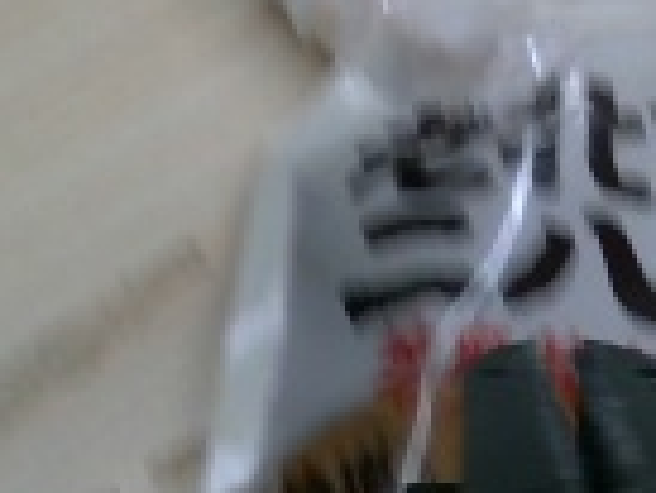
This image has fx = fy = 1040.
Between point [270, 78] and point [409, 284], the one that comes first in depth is point [409, 284].
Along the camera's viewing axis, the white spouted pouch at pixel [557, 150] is 14 centimeters out.
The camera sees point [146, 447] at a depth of 14 centimeters.
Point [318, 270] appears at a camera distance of 15 centimeters.
